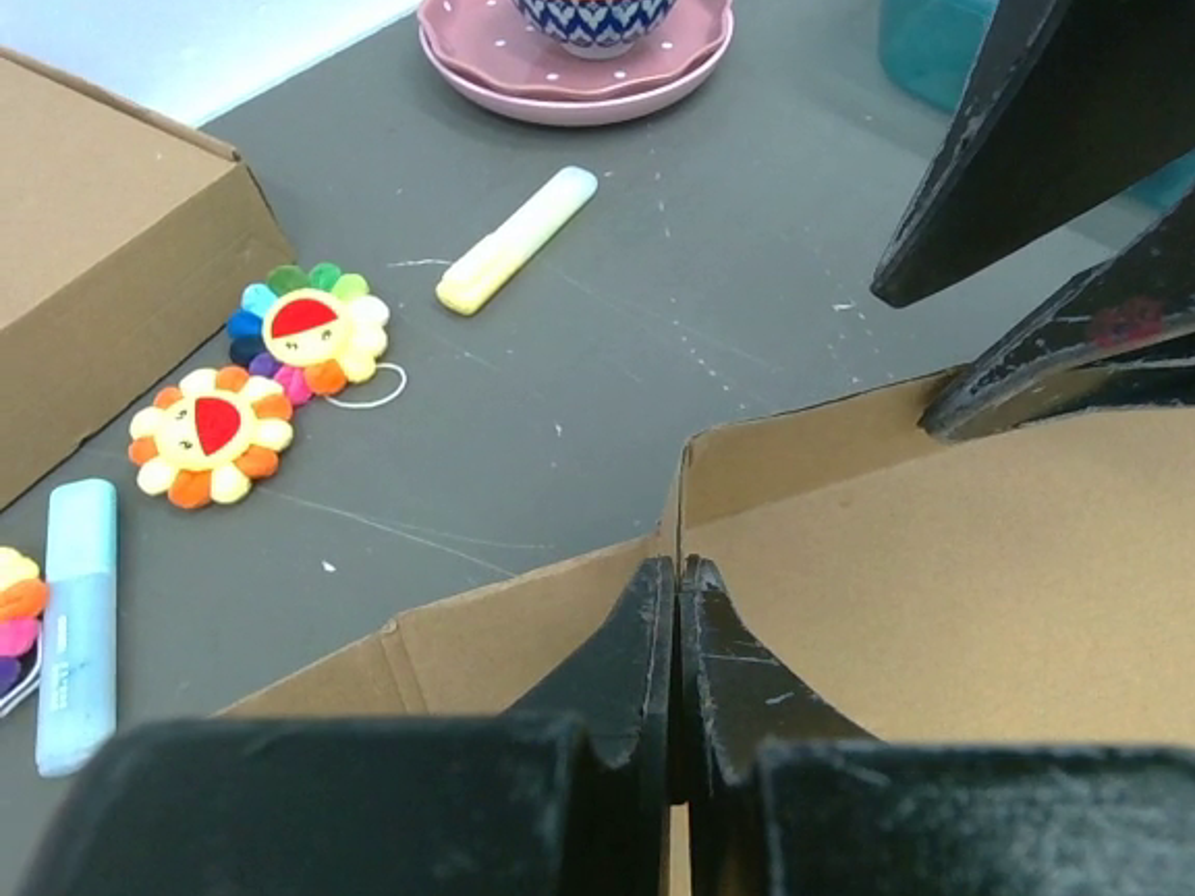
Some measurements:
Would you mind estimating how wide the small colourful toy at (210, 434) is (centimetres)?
Just about 6.5 cm.
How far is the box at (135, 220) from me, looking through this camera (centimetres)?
Its depth is about 35.2 cm.
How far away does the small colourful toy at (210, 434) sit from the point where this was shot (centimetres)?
The depth is 34.0 cm.
